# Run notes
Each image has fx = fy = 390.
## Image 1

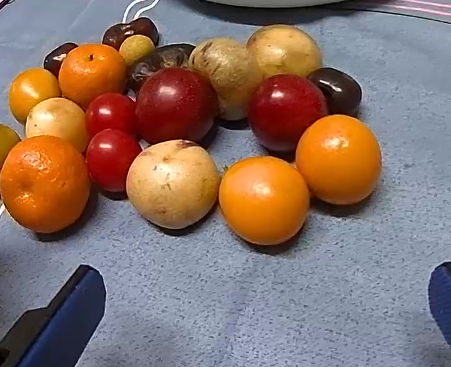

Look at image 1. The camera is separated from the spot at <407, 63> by twenty-two centimetres.
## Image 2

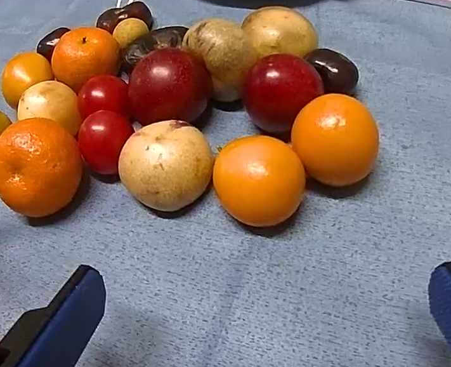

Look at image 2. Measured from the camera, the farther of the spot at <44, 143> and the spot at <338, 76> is the spot at <338, 76>.
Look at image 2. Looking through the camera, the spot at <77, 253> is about sixteen centimetres away.
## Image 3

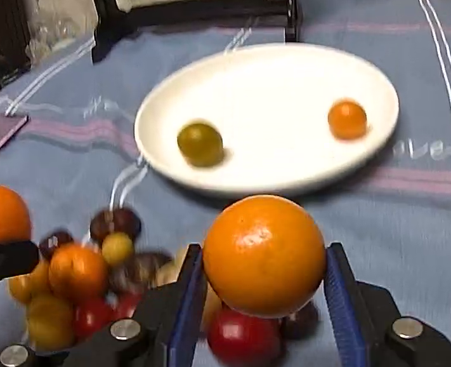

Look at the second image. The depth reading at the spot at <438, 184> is sixteen centimetres.
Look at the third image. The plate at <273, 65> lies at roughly forty-five centimetres from the camera.
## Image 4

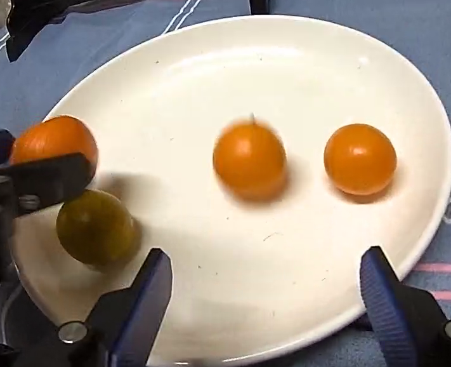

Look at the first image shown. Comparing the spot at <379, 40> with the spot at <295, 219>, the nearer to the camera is the spot at <295, 219>.
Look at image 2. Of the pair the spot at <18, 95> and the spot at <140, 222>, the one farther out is the spot at <18, 95>.
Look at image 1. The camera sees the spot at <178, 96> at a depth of eighteen centimetres.
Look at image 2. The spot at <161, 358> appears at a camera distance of thirteen centimetres.
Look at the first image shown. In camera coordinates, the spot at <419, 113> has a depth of twenty centimetres.
